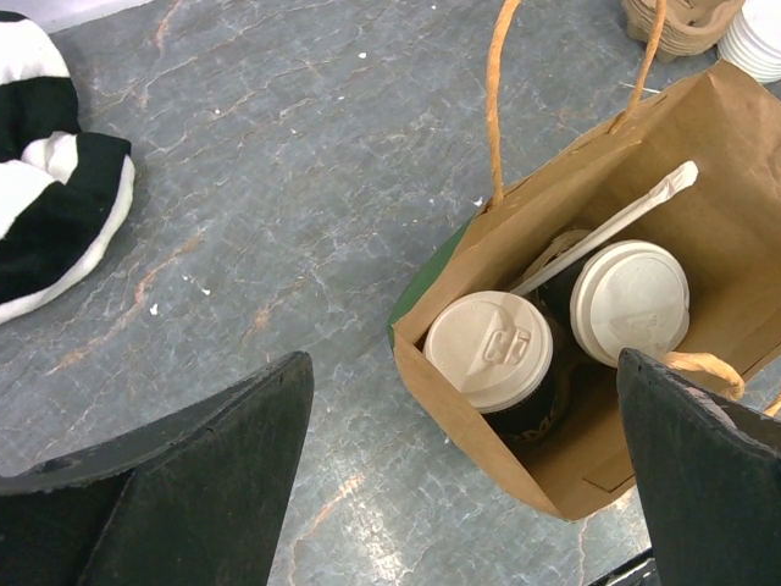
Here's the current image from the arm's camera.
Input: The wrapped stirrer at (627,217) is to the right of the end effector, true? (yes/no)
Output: Yes.
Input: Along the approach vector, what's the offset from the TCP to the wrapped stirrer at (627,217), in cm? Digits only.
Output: 18.1
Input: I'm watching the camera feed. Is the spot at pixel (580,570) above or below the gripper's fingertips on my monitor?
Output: Below.
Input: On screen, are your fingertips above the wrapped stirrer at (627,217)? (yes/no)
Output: No.
